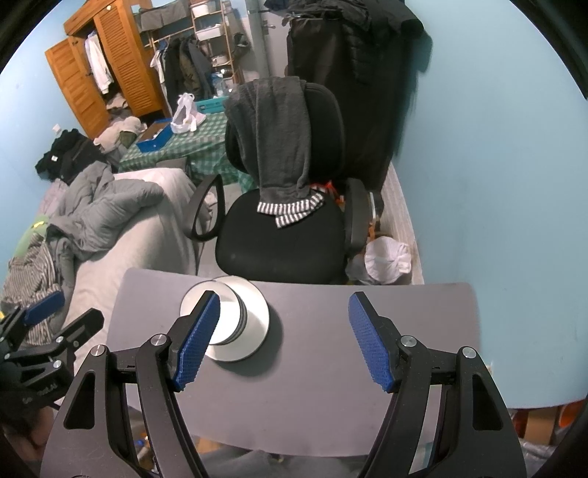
What's the depth of the plate @ 254,320 in this frame?
That's 39.6 cm.

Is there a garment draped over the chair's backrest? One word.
Yes

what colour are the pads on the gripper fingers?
Blue

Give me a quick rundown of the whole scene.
A wrist or hand-held gripper view looks over a grey table with white round dishware on its left side. Behind the table is an office chair with clothing draped over it, and a bed with rumpled bedding is on the left. Further back there's a wooden wardrobe, hanging clothes and a table with a checked cloth, all between light blue walls.

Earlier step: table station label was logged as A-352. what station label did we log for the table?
A-352

Report the depth value at pixel 335,422.
It's 32.0 cm away.

